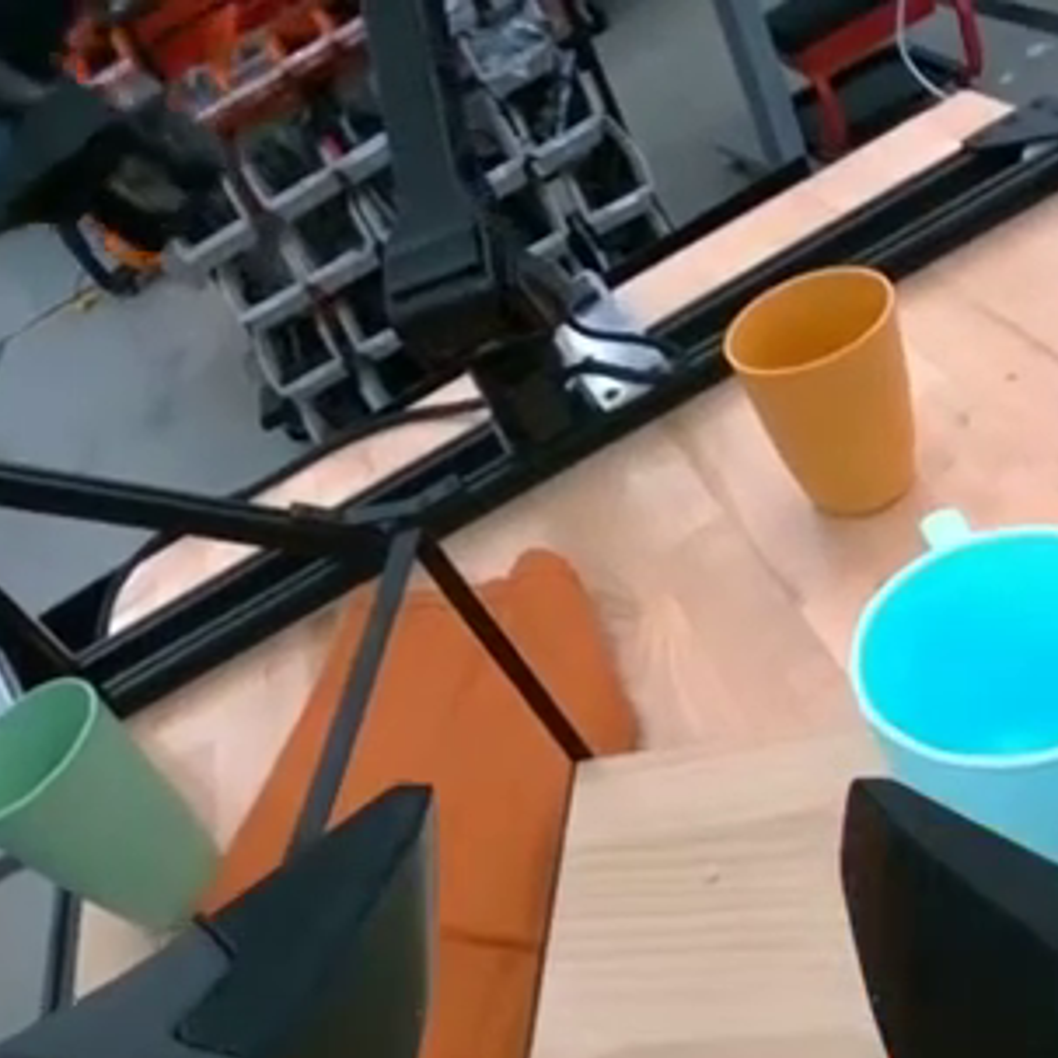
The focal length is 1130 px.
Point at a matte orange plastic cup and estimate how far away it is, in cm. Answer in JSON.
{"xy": [815, 385], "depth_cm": 50.6}
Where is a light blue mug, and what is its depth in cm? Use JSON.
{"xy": [1024, 633], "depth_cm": 34.4}
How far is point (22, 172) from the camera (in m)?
0.350
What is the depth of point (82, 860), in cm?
52.9
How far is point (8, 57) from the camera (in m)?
0.361
